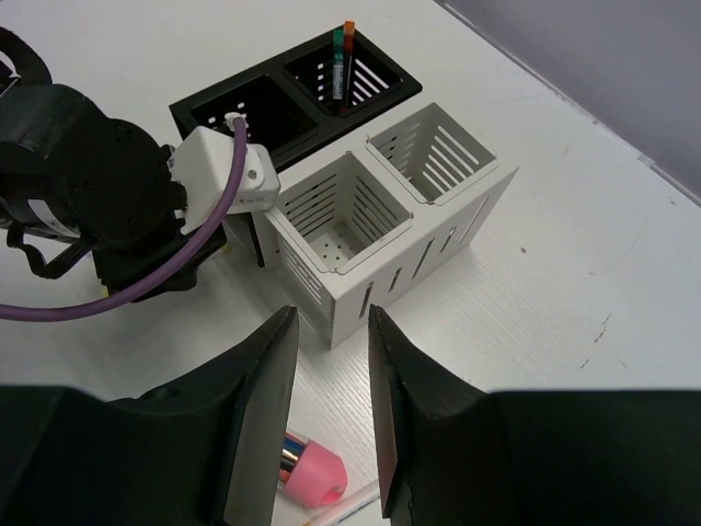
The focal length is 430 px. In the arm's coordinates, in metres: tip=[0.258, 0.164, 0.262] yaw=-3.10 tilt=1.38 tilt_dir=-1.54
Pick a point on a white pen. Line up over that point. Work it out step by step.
White pen: pixel (366, 495)
Where the gripper would land: (325, 425)
Offset right in the image ≈ 0.035 m
Offset up in the image ≈ -0.054 m
Image right, in the arm's axes = (cos(yaw), sin(yaw)) = (cos(-3.10), sin(-3.10)) = (-0.999, -0.042)
Image up, in the arm's axes = (-sin(yaw), cos(yaw)) = (0.042, -0.999)
Move = offset right · image right + offset up · image up = 0.035 · (-0.999, -0.042) + (-0.054) · (0.042, -0.999) = (-0.037, 0.052) m
Goal = tip + move = (0.258, 0.164) + (-0.037, 0.052) = (0.221, 0.216) m
Distance to move = √((-0.037)² + 0.052²) = 0.064 m
Lined up before moving (within 0.02 m)? 0.064 ≥ 0.02, so no
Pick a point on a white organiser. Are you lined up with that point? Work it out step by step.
White organiser: pixel (366, 218)
Where the gripper would land: (325, 425)
Offset right in the image ≈ 0.030 m
Offset up in the image ≈ 0.165 m
Image right, in the arm's axes = (cos(yaw), sin(yaw)) = (cos(-3.10), sin(-3.10)) = (-0.999, -0.042)
Image up, in the arm's axes = (-sin(yaw), cos(yaw)) = (0.042, -0.999)
Move = offset right · image right + offset up · image up = 0.030 · (-0.999, -0.042) + 0.165 · (0.042, -0.999) = (-0.023, -0.166) m
Goal = tip + move = (0.258, 0.164) + (-0.023, -0.166) = (0.235, -0.002) m
Distance to move = √((-0.023)² + (-0.166)²) = 0.168 m
Lined up (within 0.02 m)? 0.168 ≥ 0.02, so no
